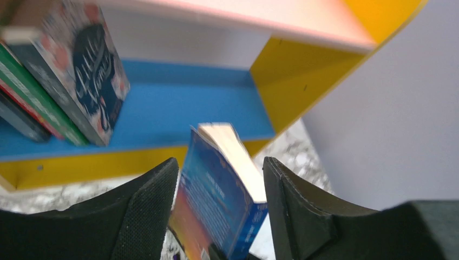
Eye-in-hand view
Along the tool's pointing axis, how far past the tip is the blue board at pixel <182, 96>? 291 mm
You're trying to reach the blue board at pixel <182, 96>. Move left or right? left
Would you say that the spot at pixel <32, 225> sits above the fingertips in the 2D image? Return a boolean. false
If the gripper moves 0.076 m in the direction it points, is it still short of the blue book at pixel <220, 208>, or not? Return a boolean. false
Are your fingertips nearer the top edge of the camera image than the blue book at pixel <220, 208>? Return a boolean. true
